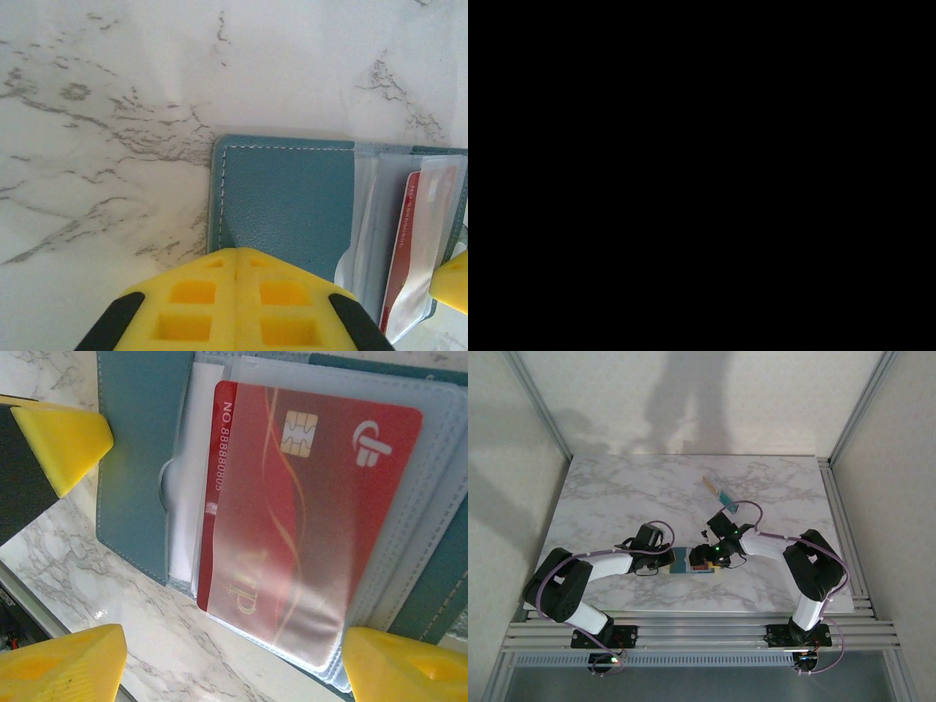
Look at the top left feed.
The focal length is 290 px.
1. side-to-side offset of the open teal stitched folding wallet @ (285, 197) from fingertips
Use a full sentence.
Measured sideways from the fingers, the position of the open teal stitched folding wallet @ (285, 197) is 17 mm right.
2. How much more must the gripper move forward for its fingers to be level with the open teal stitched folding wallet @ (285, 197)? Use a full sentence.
The forward distance from the fingertips along the tool axis to the open teal stitched folding wallet @ (285, 197) is 15 mm.
